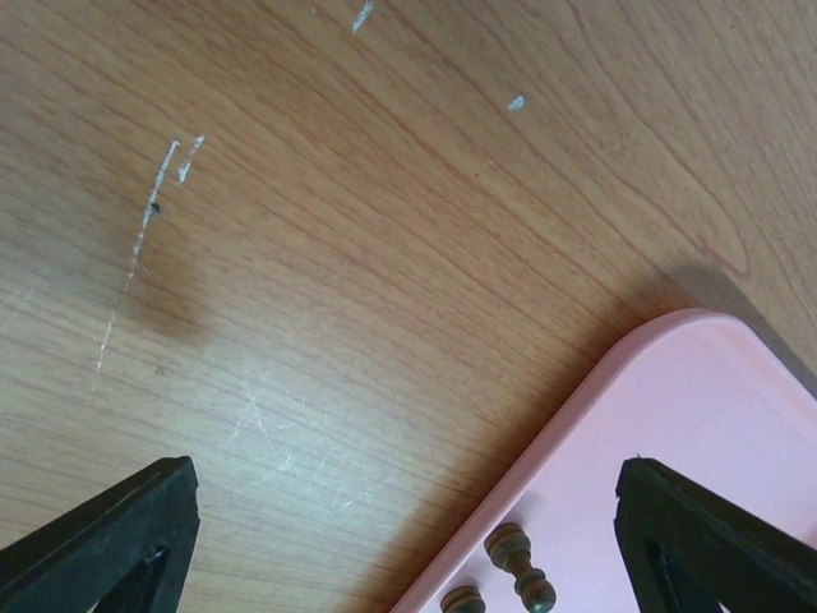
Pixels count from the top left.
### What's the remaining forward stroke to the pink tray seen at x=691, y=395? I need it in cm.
About 7.9 centimeters.

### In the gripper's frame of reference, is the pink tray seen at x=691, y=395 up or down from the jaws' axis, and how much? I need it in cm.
In the gripper frame, the vertical correction needed to align with the pink tray seen at x=691, y=395 is 3.3 centimeters down.

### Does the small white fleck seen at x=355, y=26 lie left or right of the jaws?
Pretty sure it's left.

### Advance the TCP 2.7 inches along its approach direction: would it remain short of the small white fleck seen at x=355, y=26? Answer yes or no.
no

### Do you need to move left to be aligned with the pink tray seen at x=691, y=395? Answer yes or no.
no

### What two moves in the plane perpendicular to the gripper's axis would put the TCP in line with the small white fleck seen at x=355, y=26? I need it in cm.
It's 1.1 centimeters left and 8.1 centimeters up in the gripper's frame.

